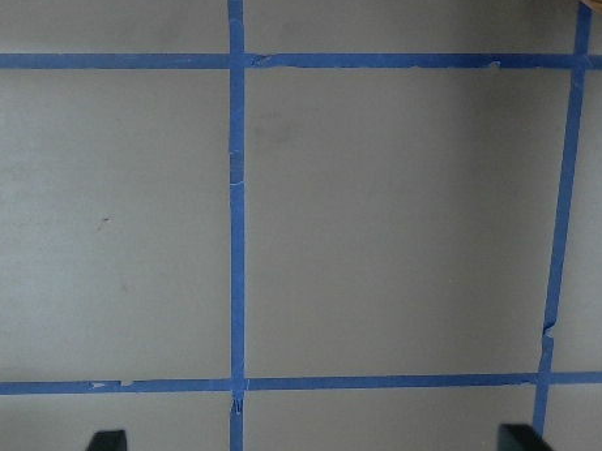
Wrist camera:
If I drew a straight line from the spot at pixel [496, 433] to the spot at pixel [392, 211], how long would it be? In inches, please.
8.0 in

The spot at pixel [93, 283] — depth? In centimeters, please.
43.1 cm

